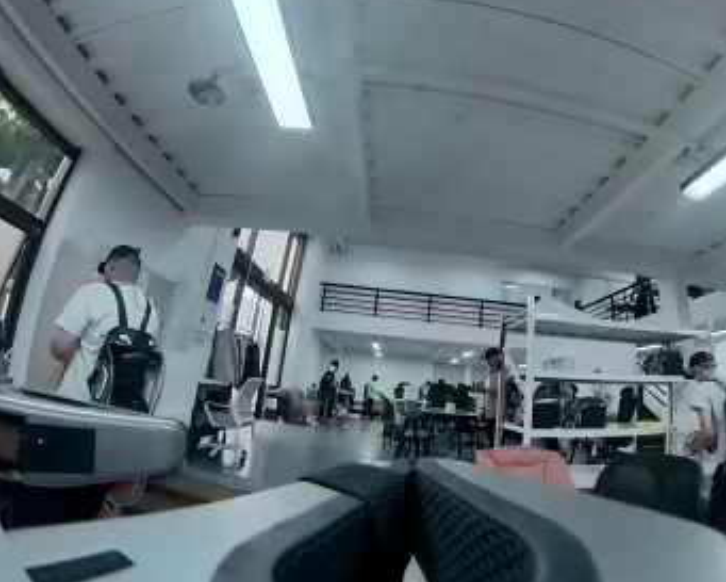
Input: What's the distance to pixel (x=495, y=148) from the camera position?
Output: Its depth is about 205 centimetres.
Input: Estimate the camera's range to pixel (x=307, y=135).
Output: It's roughly 231 centimetres from the lens.
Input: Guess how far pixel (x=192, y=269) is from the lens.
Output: The depth is 369 centimetres.
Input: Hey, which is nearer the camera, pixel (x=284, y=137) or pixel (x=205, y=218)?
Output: Pixel (x=284, y=137), by the look of it.
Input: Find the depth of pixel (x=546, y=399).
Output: It's roughly 207 centimetres from the lens.
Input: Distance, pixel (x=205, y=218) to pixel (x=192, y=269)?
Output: Roughly 68 centimetres in a straight line.
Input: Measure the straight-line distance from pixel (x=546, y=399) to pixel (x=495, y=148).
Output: It's about 188 centimetres.
